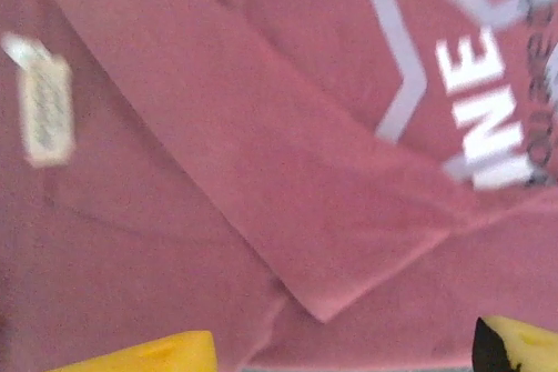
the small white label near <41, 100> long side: 2 inches.
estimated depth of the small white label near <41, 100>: 7 inches.
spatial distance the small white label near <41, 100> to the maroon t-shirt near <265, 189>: 4 inches.
